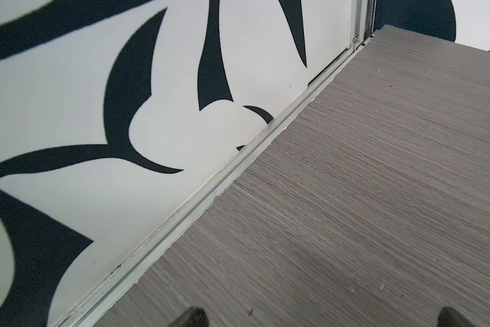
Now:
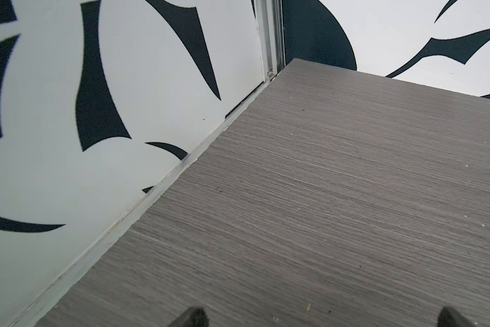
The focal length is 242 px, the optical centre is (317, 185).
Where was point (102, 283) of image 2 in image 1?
[213, 224]
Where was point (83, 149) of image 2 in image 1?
[200, 109]
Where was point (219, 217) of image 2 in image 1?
[304, 186]
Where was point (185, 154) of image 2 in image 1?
[271, 119]
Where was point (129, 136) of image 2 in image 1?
[232, 99]
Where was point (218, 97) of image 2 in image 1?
[305, 64]
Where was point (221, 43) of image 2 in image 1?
[315, 8]
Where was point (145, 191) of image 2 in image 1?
[238, 149]
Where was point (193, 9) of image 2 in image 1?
out of view
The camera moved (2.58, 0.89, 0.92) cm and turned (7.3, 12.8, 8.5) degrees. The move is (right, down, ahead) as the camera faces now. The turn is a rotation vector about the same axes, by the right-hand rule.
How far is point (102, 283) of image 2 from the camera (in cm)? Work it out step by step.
Match in image 1: (213, 224)
Lens distortion: small, but non-square pixels can throw off triangulation
Depth ≈ 17.2 cm
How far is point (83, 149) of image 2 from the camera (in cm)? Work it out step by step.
Match in image 1: (200, 109)
Lens distortion: small, but non-square pixels can throw off triangulation
Depth ≈ 21.8 cm
